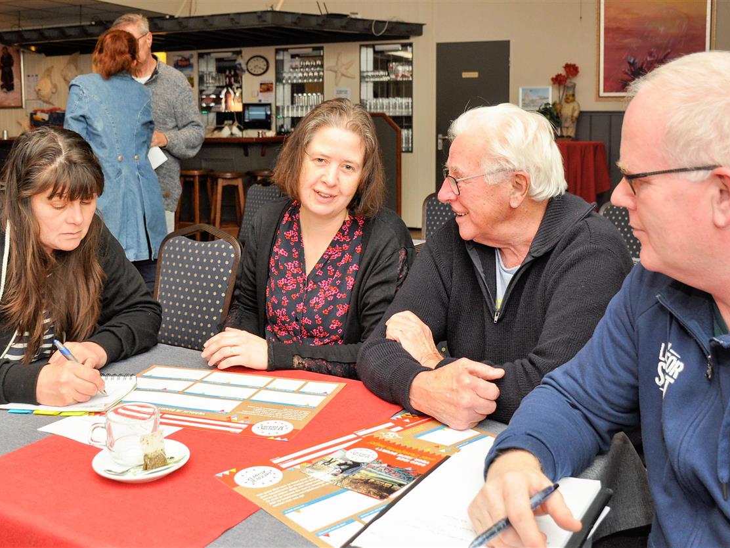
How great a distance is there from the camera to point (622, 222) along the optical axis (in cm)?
379

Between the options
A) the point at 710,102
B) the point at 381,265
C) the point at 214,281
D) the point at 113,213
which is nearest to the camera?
the point at 710,102

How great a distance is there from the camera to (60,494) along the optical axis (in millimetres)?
1226

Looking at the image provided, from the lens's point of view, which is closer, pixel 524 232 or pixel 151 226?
pixel 524 232

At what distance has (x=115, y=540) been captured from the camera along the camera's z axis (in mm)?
1080

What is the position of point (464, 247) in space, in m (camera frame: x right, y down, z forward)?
(0.28, -0.08, 2.12)

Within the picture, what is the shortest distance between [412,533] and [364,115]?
168 centimetres

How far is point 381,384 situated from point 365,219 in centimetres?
92

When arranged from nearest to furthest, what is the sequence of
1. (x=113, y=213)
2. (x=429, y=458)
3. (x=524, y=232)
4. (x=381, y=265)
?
1. (x=429, y=458)
2. (x=524, y=232)
3. (x=381, y=265)
4. (x=113, y=213)

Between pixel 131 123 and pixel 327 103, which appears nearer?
pixel 327 103

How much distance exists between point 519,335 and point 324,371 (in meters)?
0.53

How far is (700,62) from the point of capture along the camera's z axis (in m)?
1.13

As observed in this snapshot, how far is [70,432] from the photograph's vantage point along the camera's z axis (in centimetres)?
150

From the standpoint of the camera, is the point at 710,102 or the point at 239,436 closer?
the point at 710,102

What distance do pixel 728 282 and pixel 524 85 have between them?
899 centimetres

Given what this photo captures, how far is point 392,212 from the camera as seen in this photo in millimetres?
2595

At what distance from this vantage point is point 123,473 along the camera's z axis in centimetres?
126

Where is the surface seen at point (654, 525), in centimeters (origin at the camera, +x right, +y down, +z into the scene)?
(51, 44, 131)

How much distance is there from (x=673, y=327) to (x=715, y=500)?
28 centimetres

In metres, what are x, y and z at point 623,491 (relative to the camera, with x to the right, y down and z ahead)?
(0.56, 0.47, 1.58)

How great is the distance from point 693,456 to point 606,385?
0.83 ft

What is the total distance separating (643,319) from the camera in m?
1.33

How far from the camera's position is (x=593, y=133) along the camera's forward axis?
9.34m
